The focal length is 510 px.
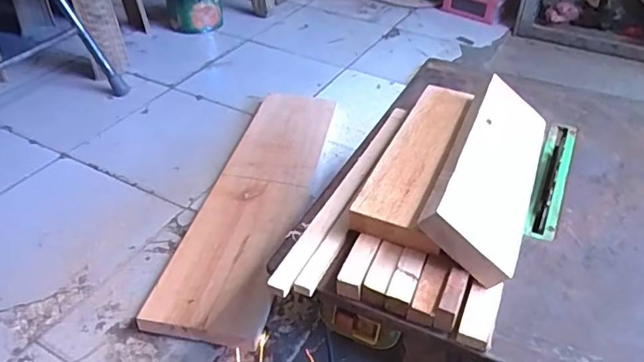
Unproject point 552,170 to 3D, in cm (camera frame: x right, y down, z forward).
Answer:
(26.1, -1.2, 57.8)

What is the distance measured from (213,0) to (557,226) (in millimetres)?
1179

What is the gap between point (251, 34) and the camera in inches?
56.22

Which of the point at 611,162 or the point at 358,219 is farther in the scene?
the point at 611,162

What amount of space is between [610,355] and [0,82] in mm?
1218

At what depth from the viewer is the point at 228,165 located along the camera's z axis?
897 millimetres

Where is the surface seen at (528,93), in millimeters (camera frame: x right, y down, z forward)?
(292, -124, 721)

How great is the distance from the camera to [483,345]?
40.1cm

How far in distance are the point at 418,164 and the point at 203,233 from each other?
1.311ft

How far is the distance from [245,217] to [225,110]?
367mm

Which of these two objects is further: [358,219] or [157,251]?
[157,251]

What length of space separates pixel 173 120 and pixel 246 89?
0.644 ft

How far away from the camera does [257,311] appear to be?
67.1 centimetres

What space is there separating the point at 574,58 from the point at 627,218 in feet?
3.333

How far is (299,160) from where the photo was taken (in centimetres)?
90.9

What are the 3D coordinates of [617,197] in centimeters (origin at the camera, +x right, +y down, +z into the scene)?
(31.9, 1.8, 55.0)

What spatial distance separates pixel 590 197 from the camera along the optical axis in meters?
0.549

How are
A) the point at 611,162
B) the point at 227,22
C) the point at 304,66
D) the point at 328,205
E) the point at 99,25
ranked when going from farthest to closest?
the point at 227,22
the point at 304,66
the point at 99,25
the point at 611,162
the point at 328,205

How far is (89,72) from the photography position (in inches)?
48.39

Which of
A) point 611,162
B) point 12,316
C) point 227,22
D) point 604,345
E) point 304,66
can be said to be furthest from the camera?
point 227,22

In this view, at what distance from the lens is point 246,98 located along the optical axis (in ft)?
3.826

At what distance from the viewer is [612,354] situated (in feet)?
1.313

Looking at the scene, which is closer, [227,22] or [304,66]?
[304,66]
